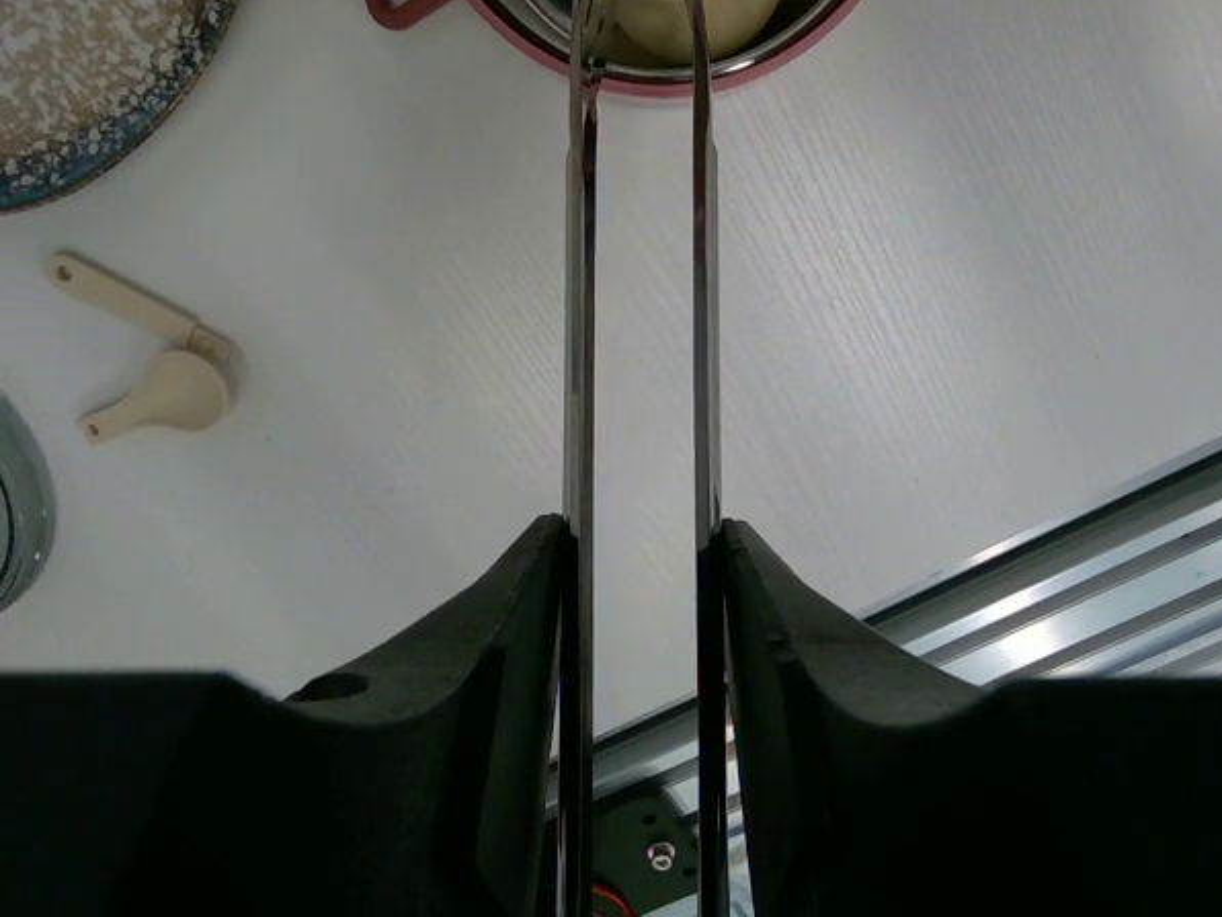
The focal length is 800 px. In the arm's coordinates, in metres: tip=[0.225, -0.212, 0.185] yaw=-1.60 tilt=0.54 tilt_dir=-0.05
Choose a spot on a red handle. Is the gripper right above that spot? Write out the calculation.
Red handle: at (394, 15)
Spot straight below the gripper: (647, 338)
Gap right in the picture ≈ -0.089 m
Gap up in the picture ≈ 0.114 m
Picture right, in the arm's axes = (cos(yaw), sin(yaw)) = (cos(-1.60), sin(-1.60)) = (-0.029, -1.000)
Picture up, in the arm's axes = (-sin(yaw), cos(yaw)) = (1.000, -0.029)
Move = gap right * picture right + gap up * picture up = -0.089 * (-0.029, -1.000) + 0.114 * (1.000, -0.029) = (0.117, 0.086) m
Goal = tip + move = (0.225, -0.212) + (0.117, 0.086) = (0.342, -0.126) m
Length of the move = sqrt(0.117^2 + 0.086^2) = 0.145 m
Lined up (within 0.02 m)? 0.145 >= 0.02, so no
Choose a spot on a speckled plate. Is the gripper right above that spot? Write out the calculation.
Speckled plate: at (115, 19)
Spot straight below the gripper: (647, 338)
Gap right in the picture ≈ -0.183 m
Gap up in the picture ≈ 0.111 m
Picture right, in the arm's axes = (cos(yaw), sin(yaw)) = (cos(-1.60), sin(-1.60)) = (-0.029, -1.000)
Picture up, in the arm's axes = (-sin(yaw), cos(yaw)) = (1.000, -0.029)
Move = gap right * picture right + gap up * picture up = -0.183 * (-0.029, -1.000) + 0.111 * (1.000, -0.029) = (0.116, 0.180) m
Goal = tip + move = (0.225, -0.212) + (0.116, 0.180) = (0.341, -0.032) m
Length of the move = sqrt(0.116^2 + 0.180^2) = 0.214 m
Lined up (within 0.02 m)? 0.214 >= 0.02, so no
